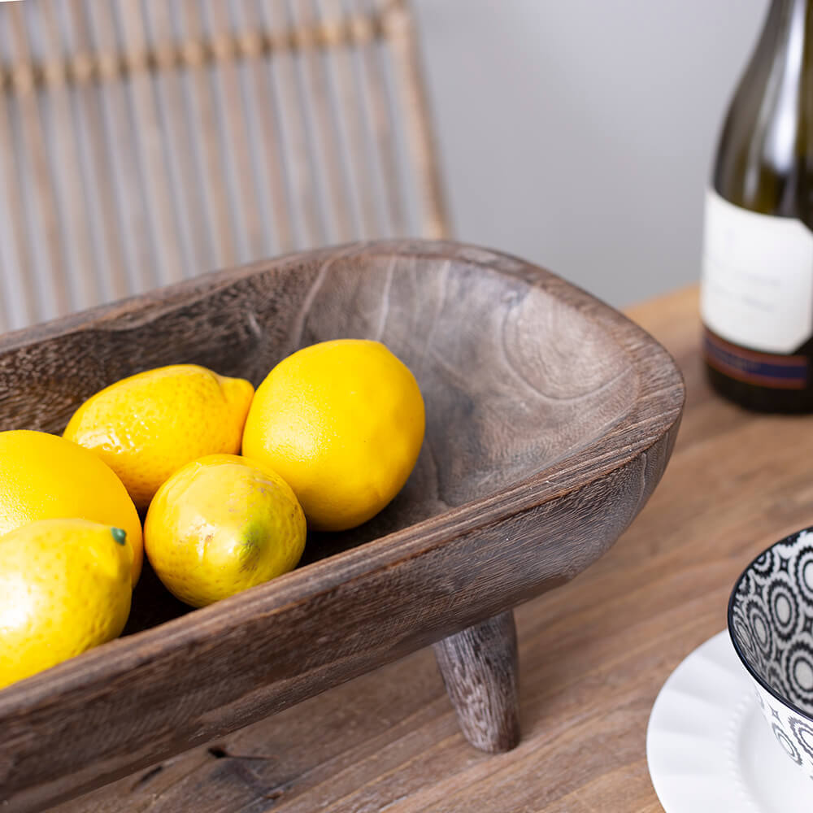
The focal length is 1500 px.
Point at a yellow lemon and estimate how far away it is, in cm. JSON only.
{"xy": [339, 428], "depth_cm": 56.1}
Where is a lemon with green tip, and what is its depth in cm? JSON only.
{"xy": [222, 529], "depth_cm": 51.2}
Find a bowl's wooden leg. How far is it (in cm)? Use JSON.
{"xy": [484, 681], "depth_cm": 55.6}
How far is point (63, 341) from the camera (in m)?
0.620
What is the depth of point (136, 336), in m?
0.637
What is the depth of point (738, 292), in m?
0.736
